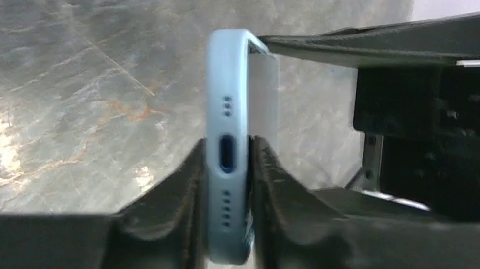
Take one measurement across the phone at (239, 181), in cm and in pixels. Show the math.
Actual size ≈ 6.8 cm
Edge pixels: (238, 264), (243, 30)
Apparent size = √((243 − 238)² + (264 − 30)²) = 234 px
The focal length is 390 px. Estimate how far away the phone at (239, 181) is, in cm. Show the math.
Distance = focal length × actual size / apparent size = 390 × 6.8 / 234 = 11.3 cm
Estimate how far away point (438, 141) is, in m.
0.19
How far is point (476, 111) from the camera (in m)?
0.18
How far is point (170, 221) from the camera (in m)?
0.07
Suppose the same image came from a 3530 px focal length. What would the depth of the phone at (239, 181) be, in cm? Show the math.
Distance = focal length × actual size / apparent size = 3530 × 6.8 / 234 = 102.6 cm
